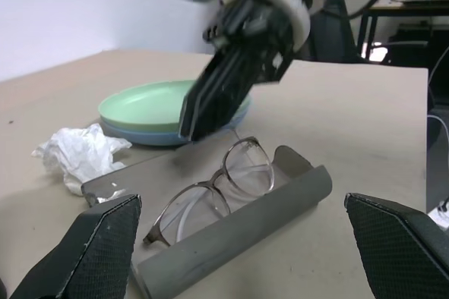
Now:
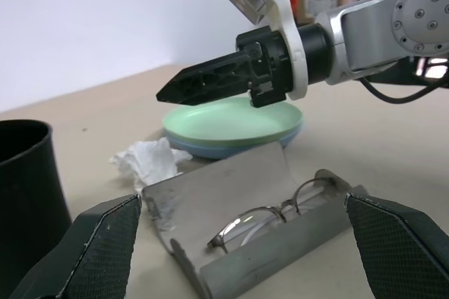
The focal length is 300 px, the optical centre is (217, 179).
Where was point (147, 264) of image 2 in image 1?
hidden
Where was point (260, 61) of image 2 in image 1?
moved
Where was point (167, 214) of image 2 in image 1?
hidden
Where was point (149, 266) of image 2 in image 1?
hidden
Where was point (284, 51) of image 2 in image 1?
moved
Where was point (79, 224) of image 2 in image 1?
on the gripper
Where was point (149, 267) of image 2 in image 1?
hidden
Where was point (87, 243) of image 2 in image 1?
on the gripper
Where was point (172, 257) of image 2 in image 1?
hidden
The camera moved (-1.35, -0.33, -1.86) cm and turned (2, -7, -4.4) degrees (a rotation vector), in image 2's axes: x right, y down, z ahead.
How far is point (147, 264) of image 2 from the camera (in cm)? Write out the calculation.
Same point in image 1: hidden, so can't triangulate
Estimated depth ≈ 22.5 cm
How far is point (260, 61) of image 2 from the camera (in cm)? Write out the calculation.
Same point in image 1: it moved, so can't triangulate
Estimated depth ≈ 23.8 cm
